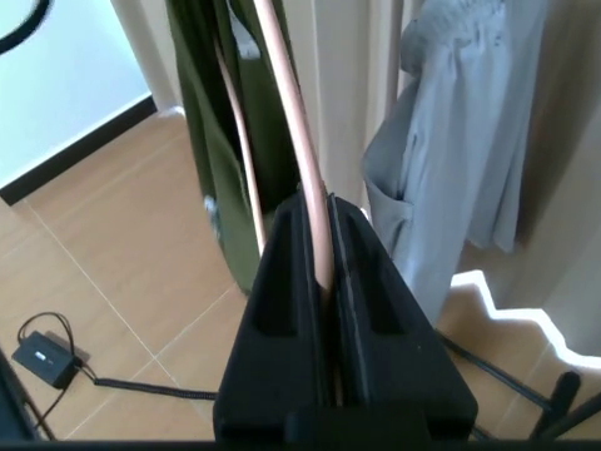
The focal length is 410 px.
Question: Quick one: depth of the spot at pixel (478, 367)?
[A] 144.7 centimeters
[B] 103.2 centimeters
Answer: B

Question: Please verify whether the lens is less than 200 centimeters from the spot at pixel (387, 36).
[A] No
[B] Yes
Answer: B

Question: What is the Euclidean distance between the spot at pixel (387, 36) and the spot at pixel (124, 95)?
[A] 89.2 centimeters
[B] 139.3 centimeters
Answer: B

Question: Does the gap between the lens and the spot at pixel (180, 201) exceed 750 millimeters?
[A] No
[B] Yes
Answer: B

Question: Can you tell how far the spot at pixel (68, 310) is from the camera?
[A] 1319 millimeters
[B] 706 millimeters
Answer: A

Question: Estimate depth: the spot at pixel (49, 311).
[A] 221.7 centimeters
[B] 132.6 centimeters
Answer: B

